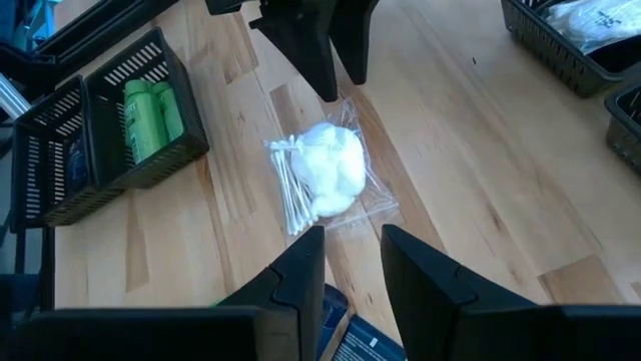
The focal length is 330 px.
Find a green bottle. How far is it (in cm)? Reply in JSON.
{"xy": [143, 115], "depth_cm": 32.3}
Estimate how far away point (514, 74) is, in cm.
25.7
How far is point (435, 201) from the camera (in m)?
0.251
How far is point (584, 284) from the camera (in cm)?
20.5
